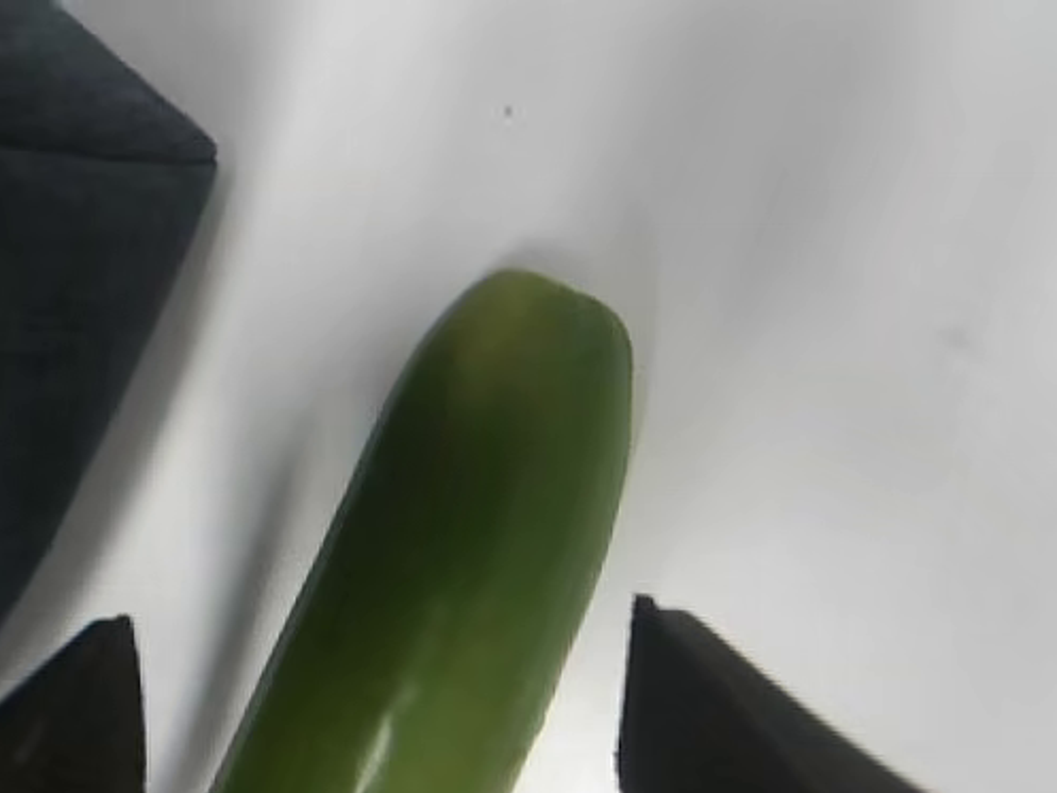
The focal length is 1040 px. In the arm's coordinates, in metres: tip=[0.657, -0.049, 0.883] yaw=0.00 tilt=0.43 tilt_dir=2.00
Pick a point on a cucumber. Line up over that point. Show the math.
Cucumber: at (377, 753)
Spot straight below the gripper: (426, 628)
Offset right in the image ≈ -0.008 m
Offset up in the image ≈ -0.020 m
Image right, in the arm's axes = (cos(yaw), sin(yaw)) = (cos(0.00), sin(0.00)) = (1.000, 0.000)
Image up, in the arm's axes = (-sin(yaw), cos(yaw)) = (0.000, 1.000)
Move = offset right × image right + offset up × image up = -0.008 × (1.000, 0.000) + (-0.020) × (0.000, 1.000) = (-0.008, -0.020) m
Goal = tip + move = (0.657, -0.049) + (-0.008, -0.020) = (0.649, -0.069) m
Distance to move = √((-0.008)² + (-0.020)²) = 0.022 m
Lined up before the move (within 0.02 m)? 0.022 ≥ 0.02, so no
